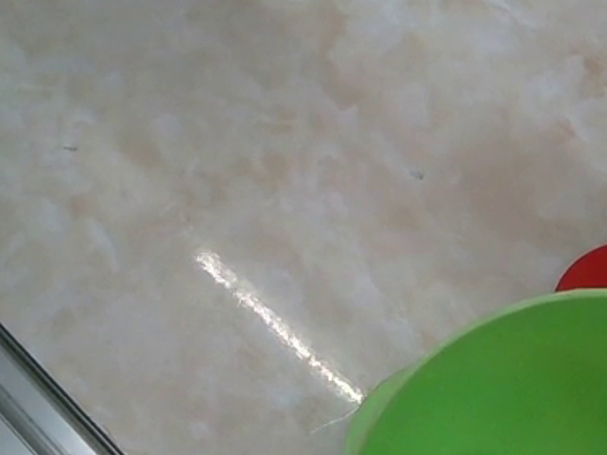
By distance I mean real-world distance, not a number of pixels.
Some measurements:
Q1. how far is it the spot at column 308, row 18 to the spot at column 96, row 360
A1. Straight line: 19.0 cm.

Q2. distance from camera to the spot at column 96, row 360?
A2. Roughly 27.3 cm from the viewpoint.

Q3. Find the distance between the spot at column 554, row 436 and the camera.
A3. Roughly 12.9 cm from the viewpoint.

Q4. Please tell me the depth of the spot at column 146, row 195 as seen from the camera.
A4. The depth is 29.7 cm.

